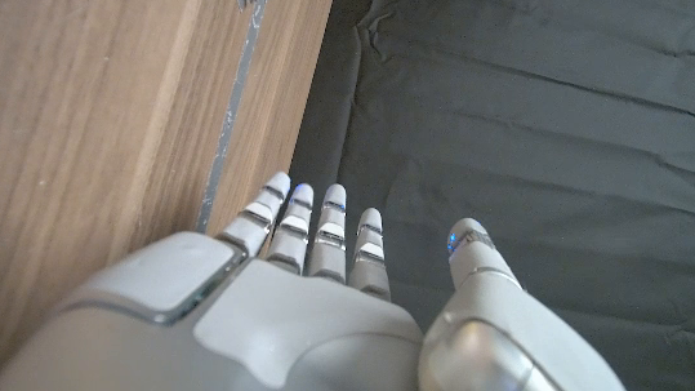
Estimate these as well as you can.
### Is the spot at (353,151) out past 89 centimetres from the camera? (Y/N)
N

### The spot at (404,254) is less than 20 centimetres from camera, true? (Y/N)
N

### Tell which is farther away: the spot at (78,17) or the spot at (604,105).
the spot at (604,105)

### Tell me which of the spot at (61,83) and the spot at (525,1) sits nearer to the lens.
the spot at (61,83)

